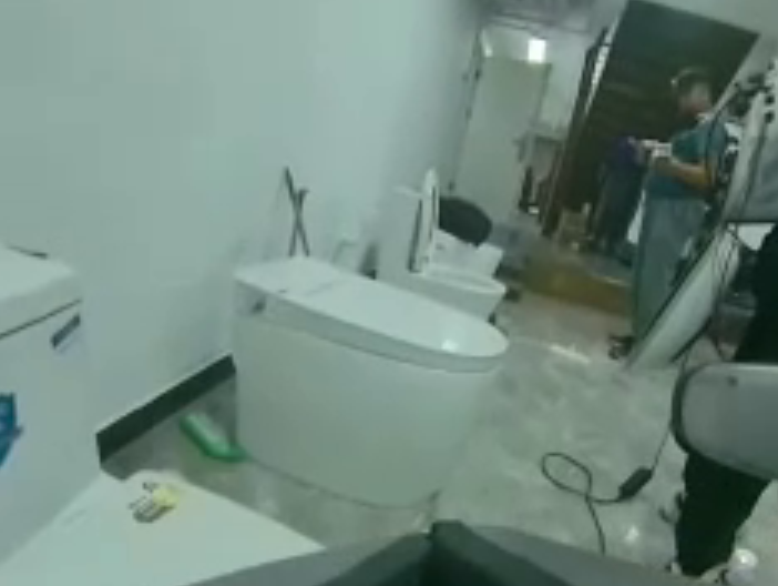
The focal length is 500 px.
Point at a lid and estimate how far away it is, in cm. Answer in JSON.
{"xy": [304, 294], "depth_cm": 115.7}
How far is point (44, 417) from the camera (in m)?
0.437
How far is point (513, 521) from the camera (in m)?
1.246
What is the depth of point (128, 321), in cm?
109.1
